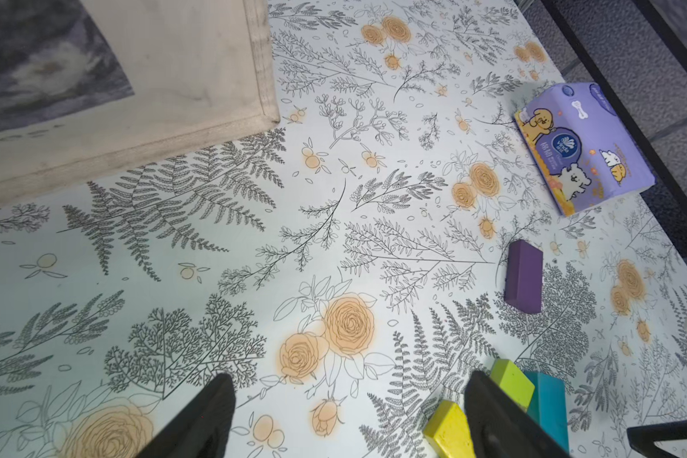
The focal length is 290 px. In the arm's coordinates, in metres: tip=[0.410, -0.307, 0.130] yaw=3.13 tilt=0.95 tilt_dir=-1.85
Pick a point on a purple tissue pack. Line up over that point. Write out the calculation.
Purple tissue pack: at (582, 145)
Going straight down, the gripper lands at: (288, 375)
Gap right in the picture ≈ 0.290 m
Gap up in the picture ≈ 0.204 m
Picture right, in the arm's axes = (cos(yaw), sin(yaw)) = (cos(3.13), sin(3.13)) = (-1.000, 0.012)
Picture up, in the arm's axes = (-sin(yaw), cos(yaw)) = (-0.012, -1.000)
Move = gap right · picture right + gap up · picture up = 0.290 · (-1.000, 0.012) + 0.204 · (-0.012, -1.000) = (-0.292, -0.201) m
New position = tip + move = (0.410, -0.307) + (-0.292, -0.201) = (0.118, -0.508) m
Distance to move = √((-0.292)² + (-0.201)²) = 0.354 m
Lined up to begin with (within 0.02 m)? 0.354 ≥ 0.02, so no
